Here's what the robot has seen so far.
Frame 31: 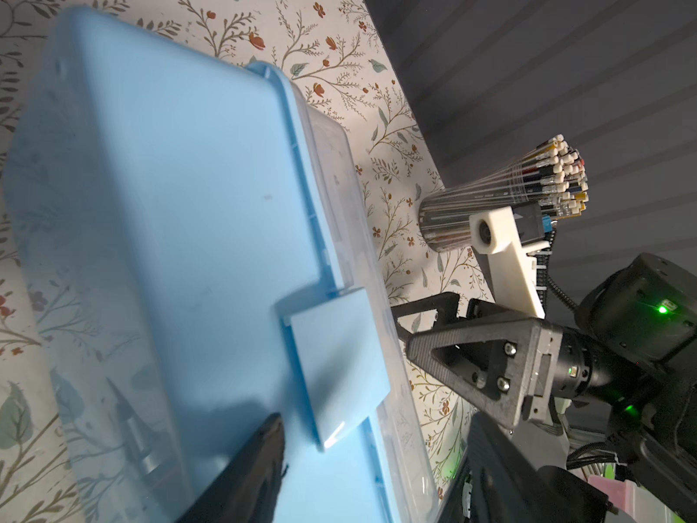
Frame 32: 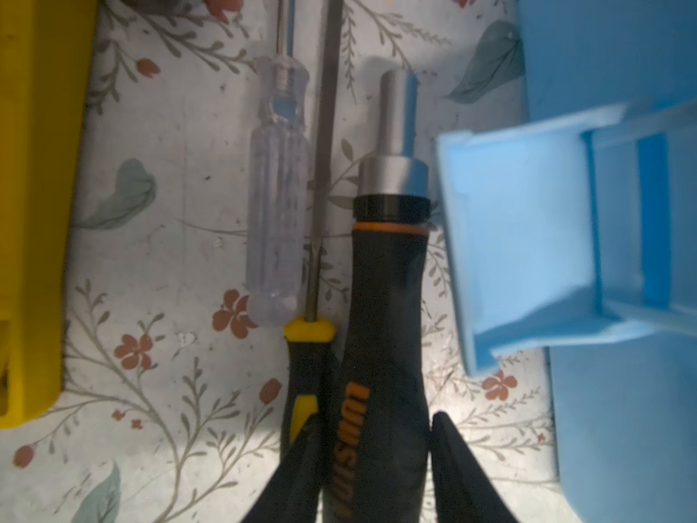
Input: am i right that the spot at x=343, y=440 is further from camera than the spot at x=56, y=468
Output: no
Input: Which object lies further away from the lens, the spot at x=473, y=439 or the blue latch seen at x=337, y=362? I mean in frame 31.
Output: The blue latch seen at x=337, y=362 is the more distant one.
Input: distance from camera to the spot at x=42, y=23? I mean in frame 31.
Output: I'd estimate 8.7 in.
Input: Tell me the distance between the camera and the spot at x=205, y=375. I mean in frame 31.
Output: That's 3.5 in.
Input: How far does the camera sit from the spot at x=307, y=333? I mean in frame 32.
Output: It's about 4.0 in away.
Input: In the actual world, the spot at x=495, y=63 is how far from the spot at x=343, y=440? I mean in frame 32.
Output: They're about 4.9 in apart.
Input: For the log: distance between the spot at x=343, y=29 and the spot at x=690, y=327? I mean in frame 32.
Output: Looks like 4.5 in.
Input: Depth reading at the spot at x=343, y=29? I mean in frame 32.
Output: Approximately 3.8 in.
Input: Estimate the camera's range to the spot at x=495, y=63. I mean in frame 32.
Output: Depth: 3.9 in.
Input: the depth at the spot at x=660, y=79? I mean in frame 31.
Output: The spot at x=660, y=79 sits about 11.8 in away.
